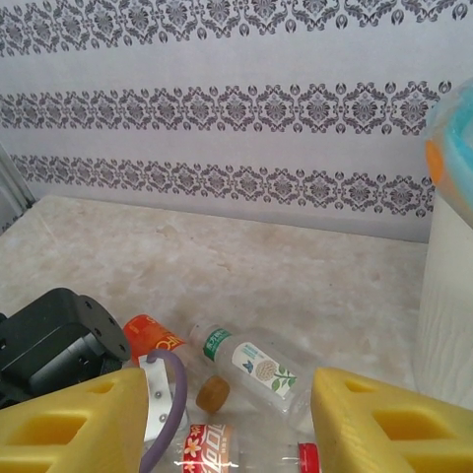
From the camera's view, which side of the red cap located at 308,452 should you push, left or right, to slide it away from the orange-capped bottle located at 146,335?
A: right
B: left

B

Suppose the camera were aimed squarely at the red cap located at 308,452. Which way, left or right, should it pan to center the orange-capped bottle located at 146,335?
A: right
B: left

B

